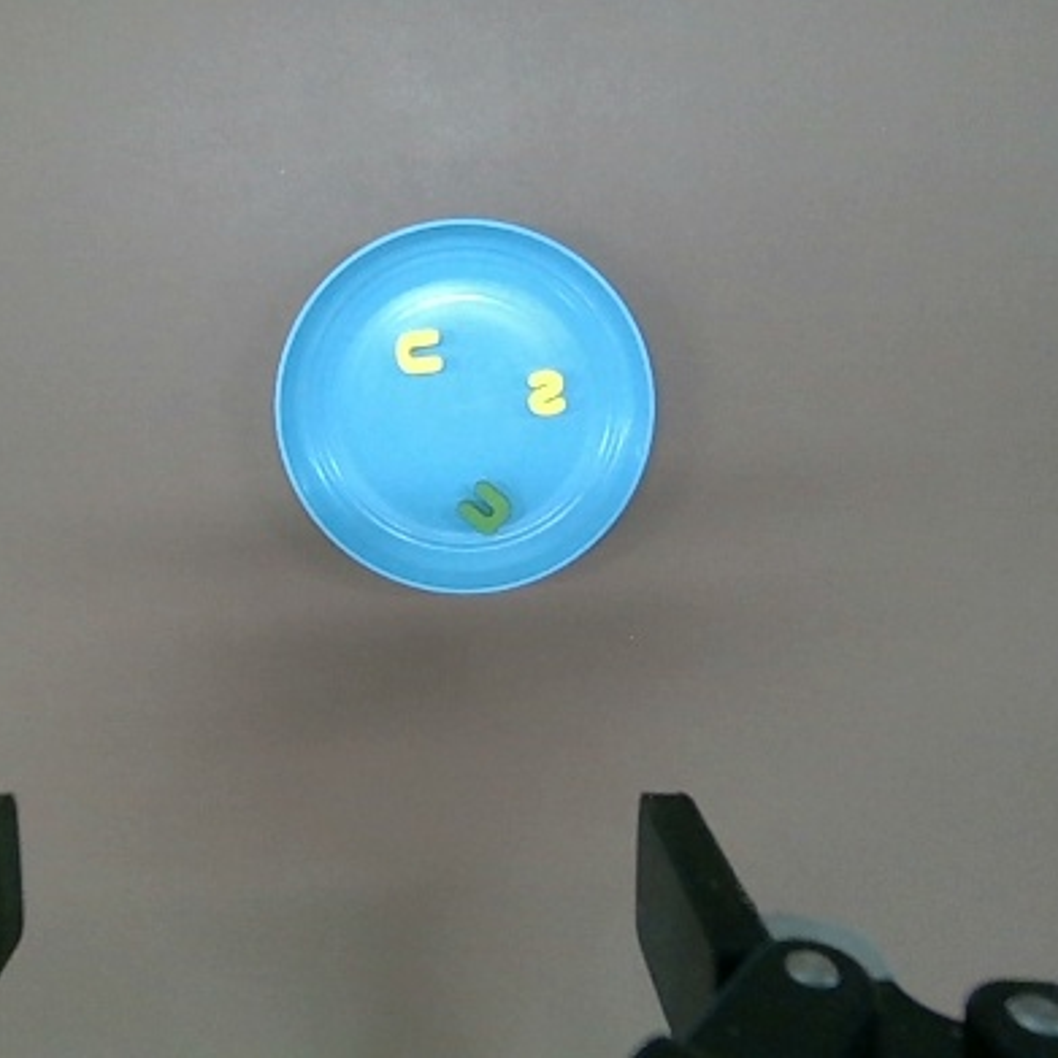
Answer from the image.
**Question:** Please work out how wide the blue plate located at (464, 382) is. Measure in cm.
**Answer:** Approximately 19.6 cm.

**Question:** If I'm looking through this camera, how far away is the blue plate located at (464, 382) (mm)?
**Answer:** Approximately 565 mm.

